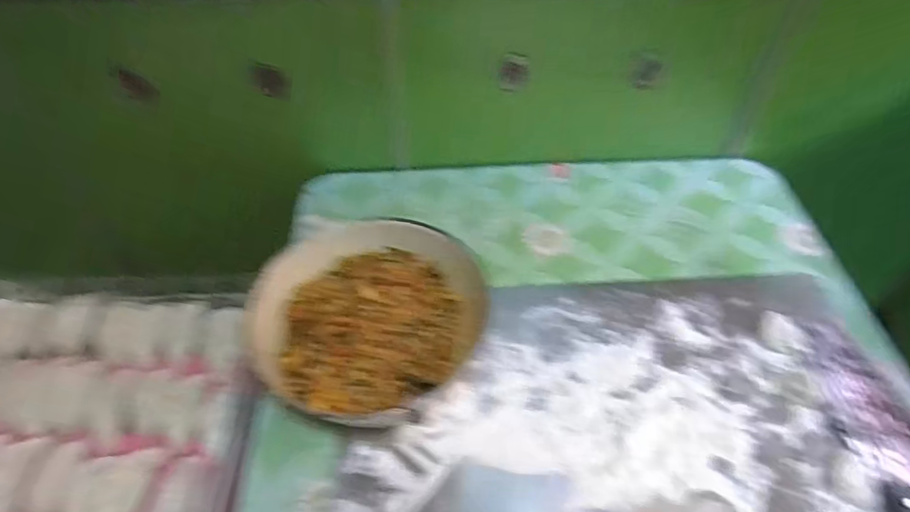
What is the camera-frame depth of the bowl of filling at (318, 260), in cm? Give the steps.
Edge pixels: (243, 319), (486, 319)
Real span across the line of sight ≈ 22.5 cm
Span in the image = 486 - 243 = 243 px
Focal length ≈ 550 px
Depth = focal length * real span / span in the image = 550 * 22.5 / 243 = 50.9 cm
